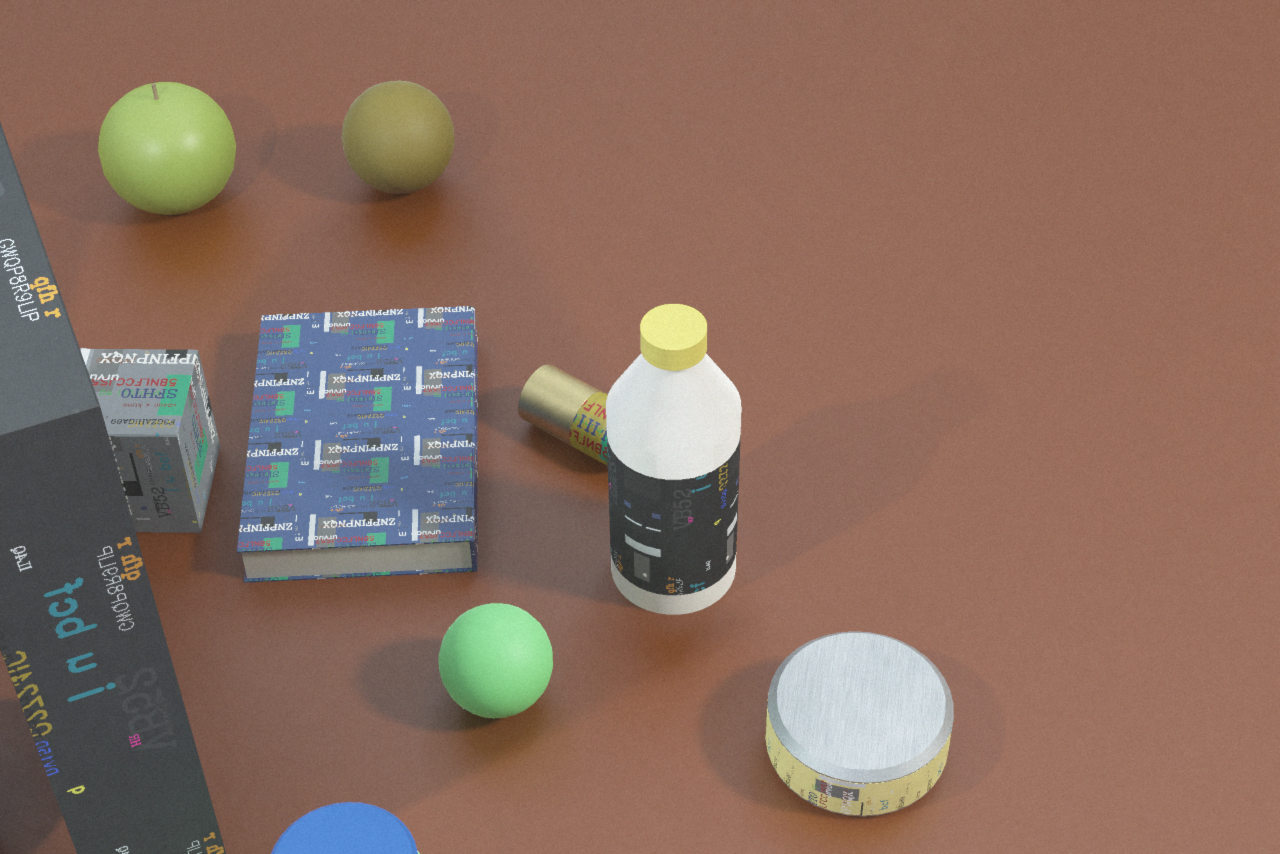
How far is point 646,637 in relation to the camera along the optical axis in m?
1.025

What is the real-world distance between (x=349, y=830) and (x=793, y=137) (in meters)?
0.612

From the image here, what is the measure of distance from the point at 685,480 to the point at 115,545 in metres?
0.300

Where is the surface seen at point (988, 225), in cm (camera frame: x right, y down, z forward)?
(20.6, -11.9, 123.4)

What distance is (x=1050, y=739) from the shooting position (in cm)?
98.0

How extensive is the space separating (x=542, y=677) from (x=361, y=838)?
0.164m

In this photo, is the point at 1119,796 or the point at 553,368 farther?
the point at 553,368

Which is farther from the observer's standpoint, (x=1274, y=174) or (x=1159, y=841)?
(x=1274, y=174)

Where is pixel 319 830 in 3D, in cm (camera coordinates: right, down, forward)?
(-12.7, 16.0, 82.9)

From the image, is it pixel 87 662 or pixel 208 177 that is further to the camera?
pixel 208 177

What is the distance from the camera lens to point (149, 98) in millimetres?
1208

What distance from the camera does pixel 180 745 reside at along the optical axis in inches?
33.09

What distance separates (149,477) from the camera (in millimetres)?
1044

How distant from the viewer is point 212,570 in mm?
1057

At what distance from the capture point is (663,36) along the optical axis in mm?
1368

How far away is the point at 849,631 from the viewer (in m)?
1.026

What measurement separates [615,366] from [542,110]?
23.5 cm
